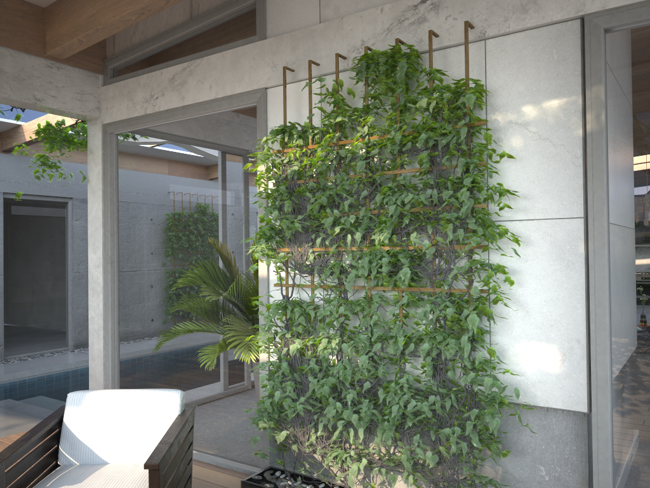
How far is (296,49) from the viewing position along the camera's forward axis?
12.0ft

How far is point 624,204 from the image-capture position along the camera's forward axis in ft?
8.66

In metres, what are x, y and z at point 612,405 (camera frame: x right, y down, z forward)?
(1.36, 0.76, 2.66)

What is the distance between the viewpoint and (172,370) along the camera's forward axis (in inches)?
173

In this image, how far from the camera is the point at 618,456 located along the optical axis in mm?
2649

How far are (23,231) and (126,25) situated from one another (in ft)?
18.8

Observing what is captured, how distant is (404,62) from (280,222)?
1176 millimetres

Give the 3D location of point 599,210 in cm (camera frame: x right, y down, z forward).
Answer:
(130, -16, 266)

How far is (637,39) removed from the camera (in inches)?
103

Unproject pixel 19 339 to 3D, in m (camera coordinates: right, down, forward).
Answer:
(-4.63, 1.45, 8.54)

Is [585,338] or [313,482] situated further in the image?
[313,482]

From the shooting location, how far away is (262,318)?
12.6 feet

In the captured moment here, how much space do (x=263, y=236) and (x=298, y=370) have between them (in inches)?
34.2

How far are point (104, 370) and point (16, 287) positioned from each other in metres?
4.64

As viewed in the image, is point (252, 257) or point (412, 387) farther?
point (252, 257)

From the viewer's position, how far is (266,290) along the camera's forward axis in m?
3.81

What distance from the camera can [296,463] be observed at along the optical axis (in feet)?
12.4

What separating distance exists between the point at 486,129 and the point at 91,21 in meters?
2.98

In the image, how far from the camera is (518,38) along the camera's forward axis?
9.50ft

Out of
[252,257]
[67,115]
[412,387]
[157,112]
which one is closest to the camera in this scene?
[412,387]

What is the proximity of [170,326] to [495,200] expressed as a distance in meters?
2.71

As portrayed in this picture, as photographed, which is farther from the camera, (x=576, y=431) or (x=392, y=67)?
(x=392, y=67)

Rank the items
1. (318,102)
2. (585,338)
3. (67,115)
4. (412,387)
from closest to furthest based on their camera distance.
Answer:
(585,338) < (412,387) < (318,102) < (67,115)
